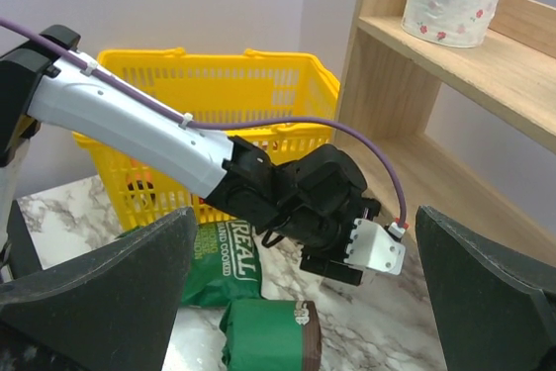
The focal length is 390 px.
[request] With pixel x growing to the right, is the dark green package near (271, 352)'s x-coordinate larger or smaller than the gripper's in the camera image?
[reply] smaller
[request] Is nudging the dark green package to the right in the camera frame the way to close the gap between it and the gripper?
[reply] yes
